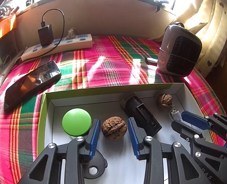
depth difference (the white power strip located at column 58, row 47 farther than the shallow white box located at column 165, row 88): 78 mm
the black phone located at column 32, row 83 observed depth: 146 mm
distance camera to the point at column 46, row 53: 227 mm
